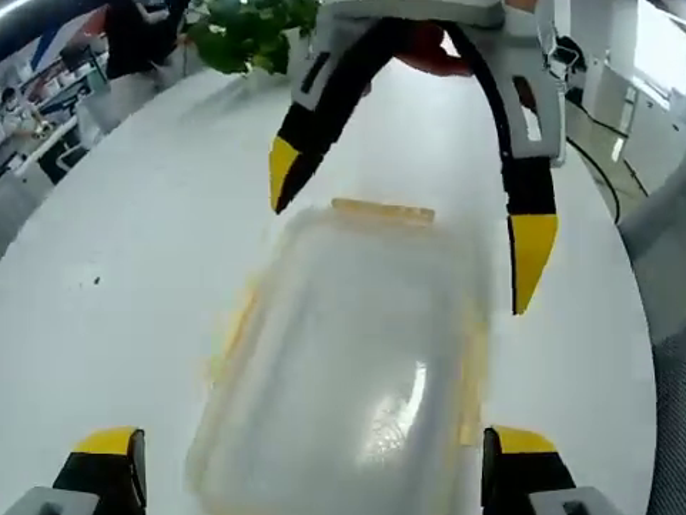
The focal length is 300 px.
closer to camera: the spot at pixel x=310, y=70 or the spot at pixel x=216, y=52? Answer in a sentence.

Of the spot at pixel x=310, y=70 and the spot at pixel x=216, y=52, the camera is closer to the spot at pixel x=310, y=70.

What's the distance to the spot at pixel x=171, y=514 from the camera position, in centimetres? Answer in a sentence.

Looking through the camera, the spot at pixel x=171, y=514 is about 12.4cm away.

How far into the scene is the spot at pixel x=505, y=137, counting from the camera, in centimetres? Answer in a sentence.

The spot at pixel x=505, y=137 sits 10.7cm from the camera.

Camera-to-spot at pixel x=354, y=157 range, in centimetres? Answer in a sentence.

The distance from the camera to the spot at pixel x=354, y=157 is 35.3cm.

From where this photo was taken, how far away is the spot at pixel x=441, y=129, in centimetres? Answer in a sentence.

Along the camera's viewing axis, the spot at pixel x=441, y=129 is 39.1cm out.

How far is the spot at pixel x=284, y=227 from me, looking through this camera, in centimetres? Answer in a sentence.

In this image, the depth of the spot at pixel x=284, y=227 is roughly 28.6cm.

